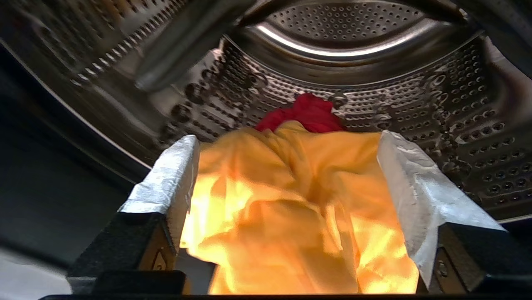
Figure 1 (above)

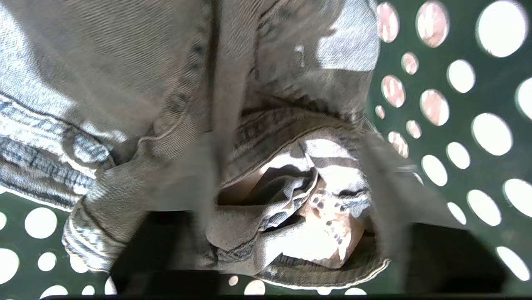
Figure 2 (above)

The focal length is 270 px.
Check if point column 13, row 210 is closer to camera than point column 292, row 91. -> No
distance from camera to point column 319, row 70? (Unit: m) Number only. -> 0.143
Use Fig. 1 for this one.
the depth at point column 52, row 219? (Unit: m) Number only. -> 0.189
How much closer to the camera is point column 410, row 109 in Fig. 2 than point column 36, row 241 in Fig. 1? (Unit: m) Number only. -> 0.033
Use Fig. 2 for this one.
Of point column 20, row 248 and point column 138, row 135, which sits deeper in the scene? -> point column 20, row 248
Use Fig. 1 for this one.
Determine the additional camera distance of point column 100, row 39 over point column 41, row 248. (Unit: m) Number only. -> 0.165
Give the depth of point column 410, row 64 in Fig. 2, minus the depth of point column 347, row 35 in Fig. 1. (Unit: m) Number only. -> -0.383
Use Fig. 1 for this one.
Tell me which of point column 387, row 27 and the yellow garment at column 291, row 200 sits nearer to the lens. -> yellow garment at column 291, row 200
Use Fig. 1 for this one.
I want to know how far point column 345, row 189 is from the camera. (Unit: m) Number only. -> 0.228
